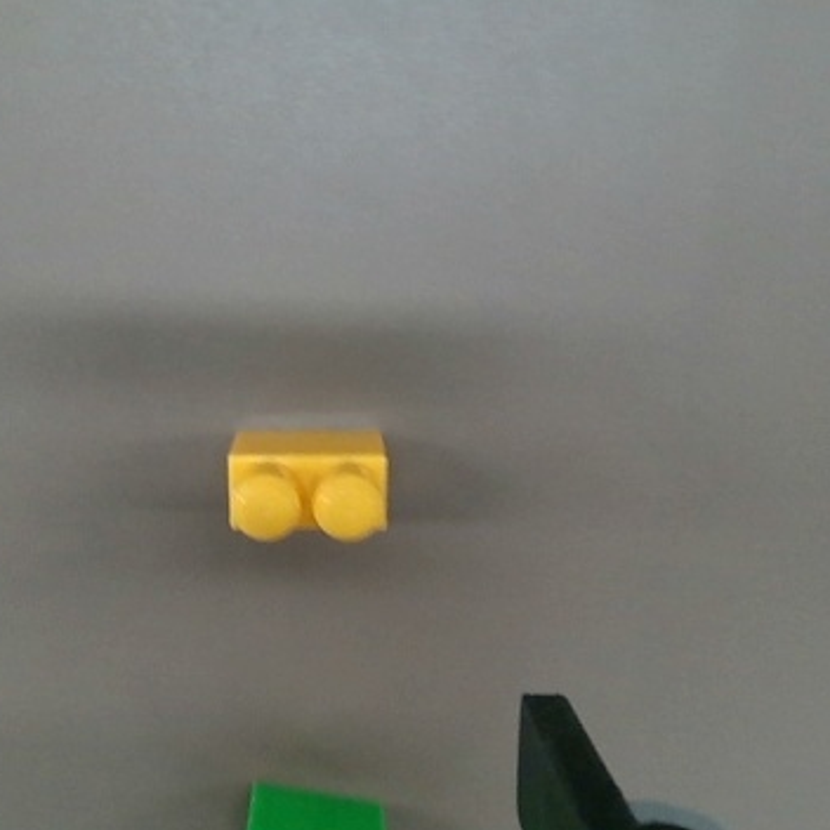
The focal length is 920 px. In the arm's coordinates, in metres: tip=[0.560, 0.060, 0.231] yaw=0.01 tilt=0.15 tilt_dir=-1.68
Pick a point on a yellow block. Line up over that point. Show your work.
Yellow block: at (295, 479)
Going straight down, the gripper lands at: (296, 384)
Offset right in the image ≈ 0.000 m
Offset up in the image ≈ -0.028 m
Image right, in the arm's axes = (cos(yaw), sin(yaw)) = (cos(0.01), sin(0.01)) = (1.000, 0.010)
Image up, in the arm's axes = (-sin(yaw), cos(yaw)) = (-0.010, 1.000)
Move = offset right × image right + offset up × image up = 0.000 × (1.000, 0.010) + (-0.028) × (-0.010, 1.000) = (0.000, -0.028) m
Target = tip + move = (0.560, 0.060) + (0.000, -0.028) = (0.560, 0.032) m
Length of the move = √(0.000² + (-0.028)²) = 0.028 m
Already lined up (within 0.02 m)? 0.028 ≥ 0.02, so no
